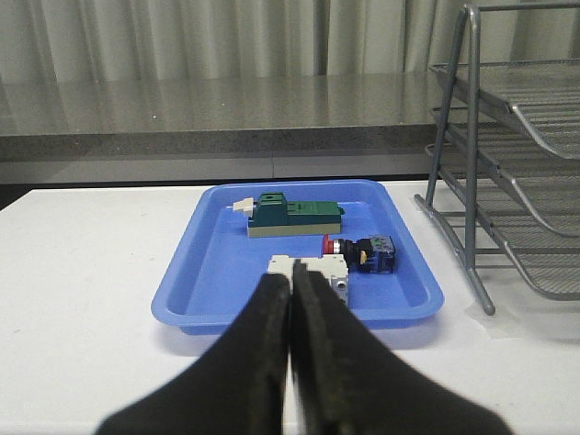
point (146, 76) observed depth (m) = 1.30
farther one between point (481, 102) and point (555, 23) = point (555, 23)
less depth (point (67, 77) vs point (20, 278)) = point (20, 278)
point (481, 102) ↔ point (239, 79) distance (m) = 0.91
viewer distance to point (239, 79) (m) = 1.24
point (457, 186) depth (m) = 0.52
